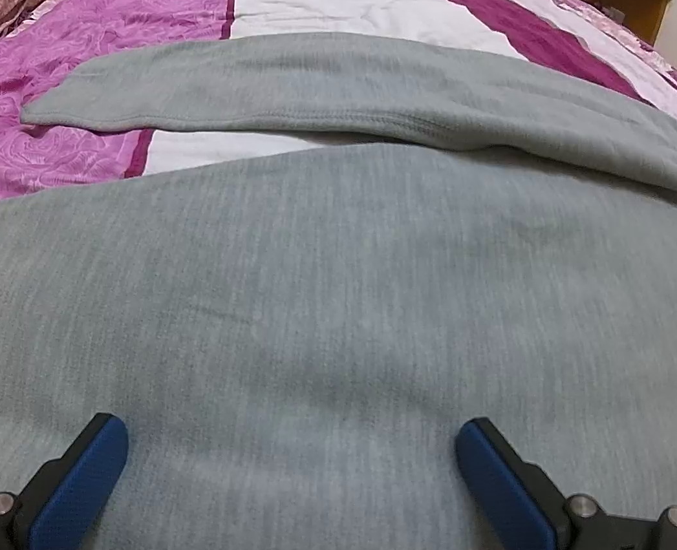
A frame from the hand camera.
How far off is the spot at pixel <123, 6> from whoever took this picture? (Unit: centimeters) 38.7
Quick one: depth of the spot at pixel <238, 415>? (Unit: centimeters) 9.4
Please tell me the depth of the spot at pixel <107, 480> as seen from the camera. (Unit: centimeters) 7.5
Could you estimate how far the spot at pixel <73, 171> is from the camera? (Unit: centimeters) 14.7
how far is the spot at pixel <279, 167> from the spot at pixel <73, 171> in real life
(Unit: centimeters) 9.8
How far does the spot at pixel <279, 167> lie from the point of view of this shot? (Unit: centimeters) 14.6
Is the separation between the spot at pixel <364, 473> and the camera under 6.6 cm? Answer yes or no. No.
